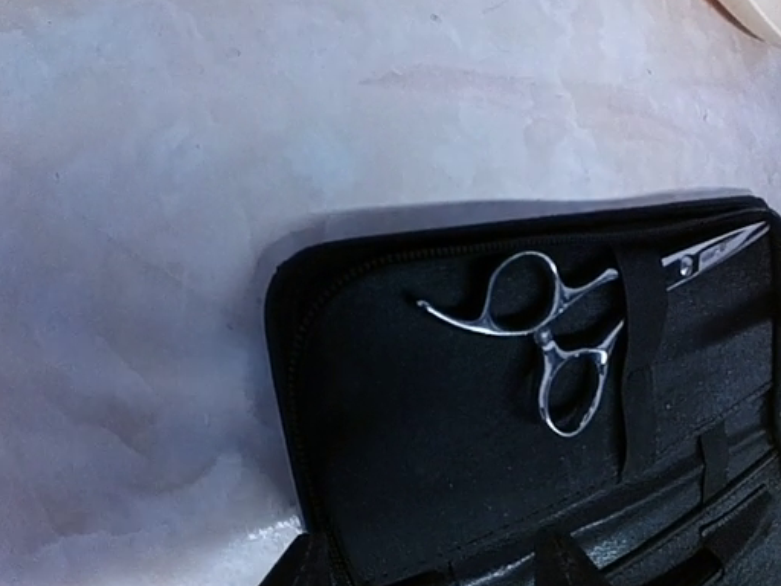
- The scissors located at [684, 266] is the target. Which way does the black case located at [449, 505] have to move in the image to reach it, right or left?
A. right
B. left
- A
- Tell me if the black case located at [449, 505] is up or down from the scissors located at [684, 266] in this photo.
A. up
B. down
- B
